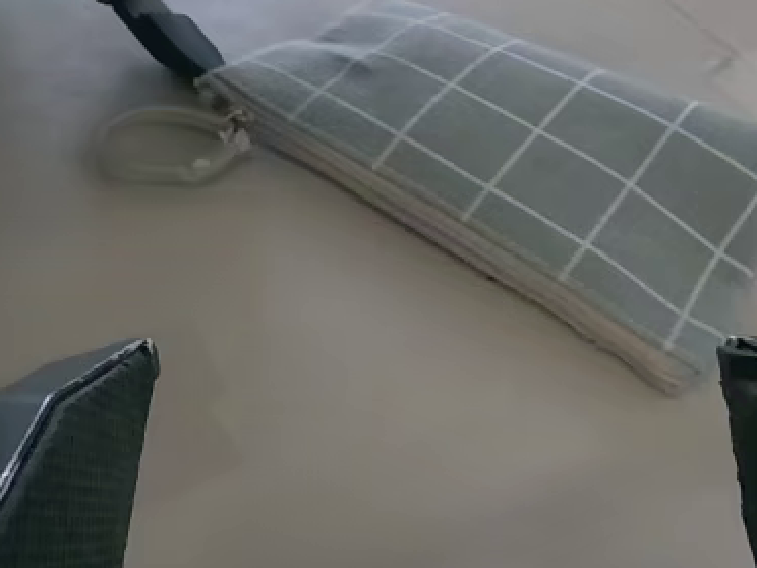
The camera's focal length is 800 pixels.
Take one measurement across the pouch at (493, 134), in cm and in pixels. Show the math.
True span: about 21.3 cm
Edge pixels: (315, 38), (756, 276)
Apparent span = sqrt((756 - 315)^2 + (276 - 38)^2) = 501 px
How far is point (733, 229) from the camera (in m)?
0.300
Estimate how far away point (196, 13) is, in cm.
39.2
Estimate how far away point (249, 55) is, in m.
0.348
